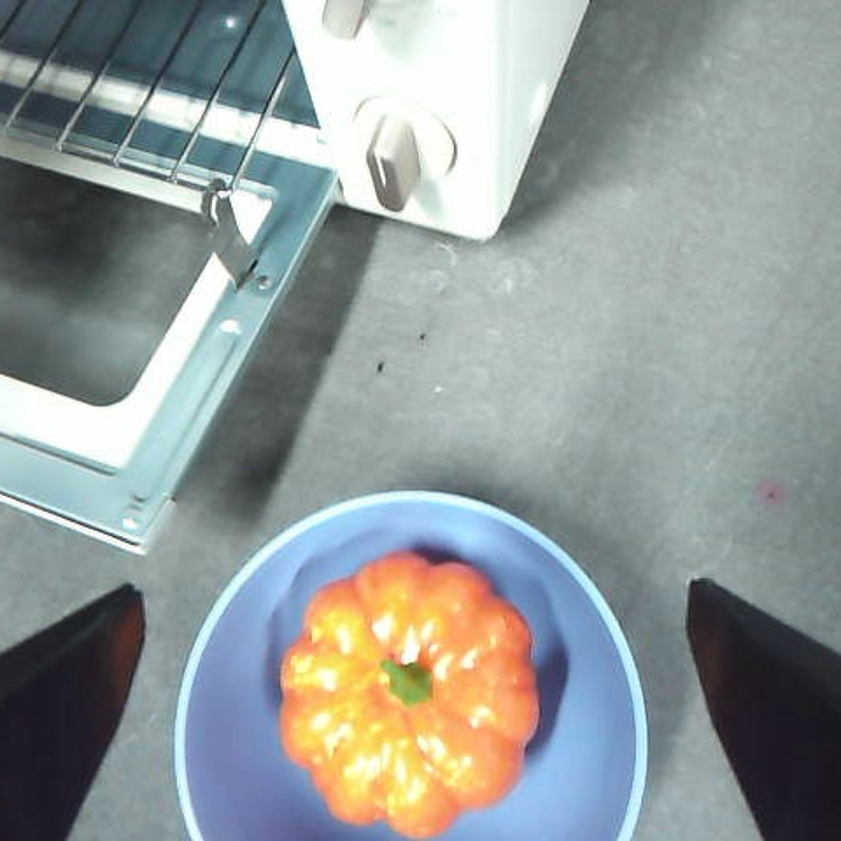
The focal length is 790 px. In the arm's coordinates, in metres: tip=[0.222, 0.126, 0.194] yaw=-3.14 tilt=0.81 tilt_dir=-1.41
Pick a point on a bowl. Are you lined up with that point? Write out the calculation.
Bowl: at (577, 614)
Spot straight below the gripper: (476, 683)
Gap right in the picture ≈ 0.030 m
Gap up in the picture ≈ 0.023 m
Picture right, in the arm's axes = (cos(yaw), sin(yaw)) = (cos(-3.14), sin(-3.14)) = (-1.000, -0.002)
Picture up, in the arm's axes = (-sin(yaw), cos(yaw)) = (0.002, -1.000)
Move = gap right × picture right + gap up × picture up = 0.030 × (-1.000, -0.002) + 0.023 × (0.002, -1.000) = (-0.030, -0.023) m
Goal = tip + move = (0.222, 0.126) + (-0.030, -0.023) = (0.192, 0.103) m
Length of the move = √((-0.030)² + (-0.023)²) = 0.038 m
Lined up (within 0.02 m)? 0.038 ≥ 0.02, so no
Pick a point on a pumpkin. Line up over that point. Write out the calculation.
Pumpkin: at (405, 710)
Spot straight below the gripper: (476, 683)
Gap right in the picture ≈ -0.021 m
Gap up in the picture ≈ -0.007 m
Picture right, in the arm's axes = (cos(yaw), sin(yaw)) = (cos(-3.14), sin(-3.14)) = (-1.000, -0.002)
Picture up, in the arm's axes = (-sin(yaw), cos(yaw)) = (0.002, -1.000)
Move = gap right × picture right + gap up × picture up = -0.021 × (-1.000, -0.002) + (-0.007) × (0.002, -1.000) = (0.021, 0.007) m
Goal = tip + move = (0.222, 0.126) + (0.021, 0.007) = (0.243, 0.133) m
Length of the move = √(0.021² + 0.007²) = 0.022 m
Lined up before the move (within 0.02 m)? 0.022 ≥ 0.02, so no
